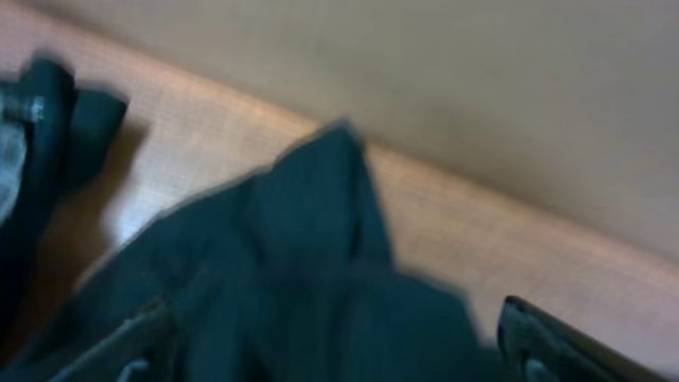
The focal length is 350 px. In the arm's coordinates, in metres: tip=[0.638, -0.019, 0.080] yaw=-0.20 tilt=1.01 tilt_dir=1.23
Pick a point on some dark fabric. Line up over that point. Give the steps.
Dark fabric: at (69, 138)
Where the gripper would land: (302, 345)
Gap right in the image ≈ -0.119 m
Gap up in the image ≈ 0.084 m
Image right, in the arm's axes = (cos(yaw), sin(yaw)) = (cos(-0.20), sin(-0.20)) = (0.980, -0.199)
Image up, in the arm's axes = (-sin(yaw), cos(yaw)) = (0.199, 0.980)
Move = gap right × image right + gap up × image up = -0.119 × (0.980, -0.199) + 0.084 × (0.199, 0.980) = (-0.100, 0.106) m
Goal = tip + move = (0.638, -0.019) + (-0.100, 0.106) = (0.538, 0.087) m
Length of the move = √((-0.100)² + 0.106²) = 0.146 m
Already lined up (within 0.02 m)? 0.146 ≥ 0.02, so no
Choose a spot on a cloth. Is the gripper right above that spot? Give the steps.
Cloth: at (253, 292)
Where the gripper would land: (302, 345)
Gap right in the image ≈ -0.025 m
Gap up in the image ≈ 0.022 m
Image right, in the arm's axes = (cos(yaw), sin(yaw)) = (cos(-0.20), sin(-0.20)) = (0.980, -0.199)
Image up, in the arm's axes = (-sin(yaw), cos(yaw)) = (0.199, 0.980)
Move = gap right × image right + gap up × image up = -0.025 × (0.980, -0.199) + 0.022 × (0.199, 0.980) = (-0.020, 0.027) m
Goal = tip + move = (0.638, -0.019) + (-0.020, 0.027) = (0.618, 0.008) m
Length of the move = √((-0.020)² + 0.027²) = 0.034 m
Lined up (within 0.02 m)? 0.034 ≥ 0.02, so no
